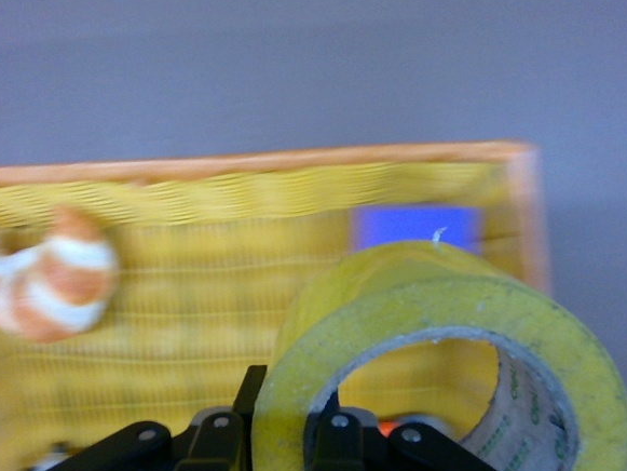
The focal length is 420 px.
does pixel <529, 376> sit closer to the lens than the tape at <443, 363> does Yep
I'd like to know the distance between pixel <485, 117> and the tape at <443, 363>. ~18.4 cm
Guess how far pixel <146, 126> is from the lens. ~30.1 cm
